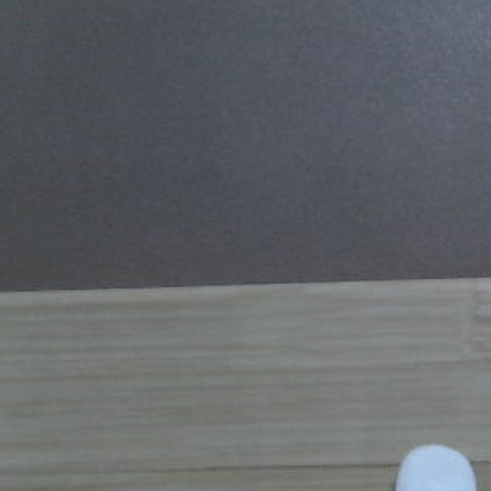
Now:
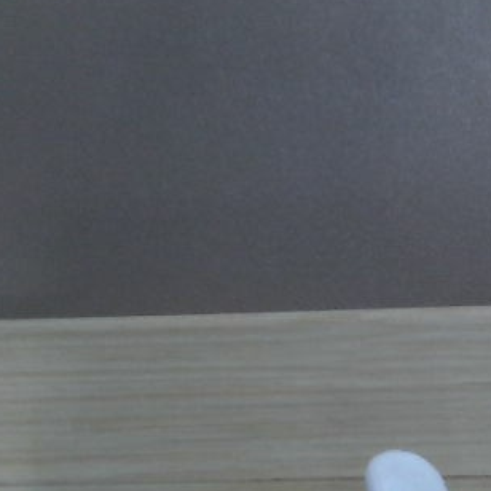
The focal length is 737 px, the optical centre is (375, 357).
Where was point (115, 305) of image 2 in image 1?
[40, 279]
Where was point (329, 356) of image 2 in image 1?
[270, 333]
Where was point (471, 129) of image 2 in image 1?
[427, 92]
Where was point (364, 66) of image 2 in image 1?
[313, 22]
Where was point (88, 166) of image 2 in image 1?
[11, 129]
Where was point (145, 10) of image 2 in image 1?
out of view
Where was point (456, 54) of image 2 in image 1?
[412, 12]
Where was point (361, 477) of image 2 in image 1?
[304, 465]
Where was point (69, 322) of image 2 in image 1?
out of view
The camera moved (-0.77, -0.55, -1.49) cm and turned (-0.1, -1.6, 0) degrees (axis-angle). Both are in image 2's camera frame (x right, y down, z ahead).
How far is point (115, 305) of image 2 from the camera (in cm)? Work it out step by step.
Match in image 1: (40, 279)
Lens distortion: small
With the camera's turn undone = (40, 279) rotated by (0.1, 1.6, 0) degrees = (64, 279)
Parallax in x = 64 - 115 = -51 px
Pixels from centre = 64 - 375 = -311 px
Depth = (focal length × move right - pixels from centre × move ahead) / parallax = (737 × (-0.77) - (-311) × (-1.49)) / (-51) = (-567.49 - 463.39) / (-51) = -1030.88 / (-51) = 20.2 cm
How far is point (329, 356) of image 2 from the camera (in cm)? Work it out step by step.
Match in image 1: (270, 333)
Lens distortion: small
With the camera's turn undone = (270, 333) rotated by (0.1, 1.6, 0) degrees = (291, 332)
Parallax in x = 291 - 329 = -38 px
Pixels from centre = 291 - 375 = -84 px
Depth = (focal length × move right - pixels from centre × move ahead) / parallax = (737 × (-0.77) - (-84) × (-1.49)) / (-38) = (-567.49 - 125.16) / (-38) = -692.65 / (-38) = 18.2 cm
